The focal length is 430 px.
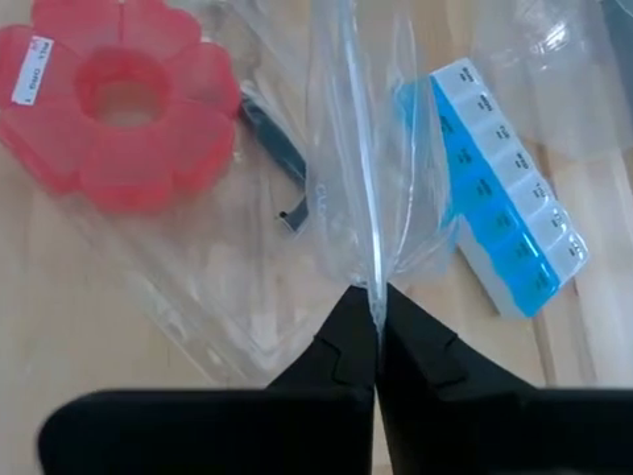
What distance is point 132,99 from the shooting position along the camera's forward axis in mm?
255

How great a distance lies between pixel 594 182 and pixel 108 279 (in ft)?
1.381

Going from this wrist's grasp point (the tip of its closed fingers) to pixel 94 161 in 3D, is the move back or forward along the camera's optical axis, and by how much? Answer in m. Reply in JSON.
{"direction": "forward", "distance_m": 0.108}

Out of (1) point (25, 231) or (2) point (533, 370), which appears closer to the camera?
(1) point (25, 231)

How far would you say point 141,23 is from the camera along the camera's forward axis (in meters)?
0.240

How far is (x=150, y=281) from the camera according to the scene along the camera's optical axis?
245mm

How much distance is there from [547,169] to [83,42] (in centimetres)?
37.1

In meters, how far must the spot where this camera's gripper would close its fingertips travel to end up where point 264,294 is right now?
0.165

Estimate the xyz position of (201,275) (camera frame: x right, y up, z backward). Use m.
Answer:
(-0.068, -0.022, -0.256)

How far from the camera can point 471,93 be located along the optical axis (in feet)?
1.063

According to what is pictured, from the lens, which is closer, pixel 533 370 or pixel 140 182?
pixel 140 182

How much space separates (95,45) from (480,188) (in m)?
0.258

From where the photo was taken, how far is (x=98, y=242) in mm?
241

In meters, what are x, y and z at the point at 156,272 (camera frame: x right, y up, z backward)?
(-0.091, -0.020, -0.247)

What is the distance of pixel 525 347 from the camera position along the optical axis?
0.326 meters

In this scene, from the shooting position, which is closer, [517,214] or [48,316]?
[48,316]

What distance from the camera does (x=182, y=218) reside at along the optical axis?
25.9 centimetres

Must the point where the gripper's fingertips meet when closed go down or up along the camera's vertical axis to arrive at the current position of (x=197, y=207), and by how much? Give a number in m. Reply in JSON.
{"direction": "up", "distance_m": 0.036}

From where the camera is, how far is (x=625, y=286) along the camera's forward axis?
0.382 m

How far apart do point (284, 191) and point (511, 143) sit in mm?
183

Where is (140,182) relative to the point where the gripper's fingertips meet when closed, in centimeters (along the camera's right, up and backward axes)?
(-10.4, 4.6, -11.3)

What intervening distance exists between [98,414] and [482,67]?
42.0 centimetres

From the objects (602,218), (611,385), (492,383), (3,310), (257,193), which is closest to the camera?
(492,383)

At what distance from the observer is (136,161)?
22.3cm

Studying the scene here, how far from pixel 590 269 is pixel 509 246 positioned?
126 millimetres

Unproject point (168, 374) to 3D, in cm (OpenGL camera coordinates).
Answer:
(-8.1, -7.5, -23.8)

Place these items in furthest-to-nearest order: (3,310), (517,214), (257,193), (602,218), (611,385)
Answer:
1. (602,218)
2. (611,385)
3. (517,214)
4. (257,193)
5. (3,310)
